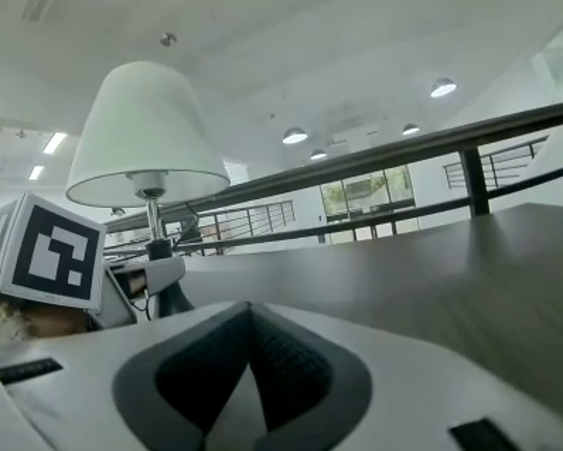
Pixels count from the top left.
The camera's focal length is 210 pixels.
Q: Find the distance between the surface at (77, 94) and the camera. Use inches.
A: 52.5 inches.
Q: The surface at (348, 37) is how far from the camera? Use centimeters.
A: 263.7 centimeters.
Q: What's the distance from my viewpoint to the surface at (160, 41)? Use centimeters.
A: 193.1 centimeters.
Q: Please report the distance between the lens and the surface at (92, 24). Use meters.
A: 1.151 meters.
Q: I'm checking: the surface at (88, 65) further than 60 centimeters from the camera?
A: Yes.
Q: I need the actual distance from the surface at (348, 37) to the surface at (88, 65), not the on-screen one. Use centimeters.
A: 373.4 centimeters.
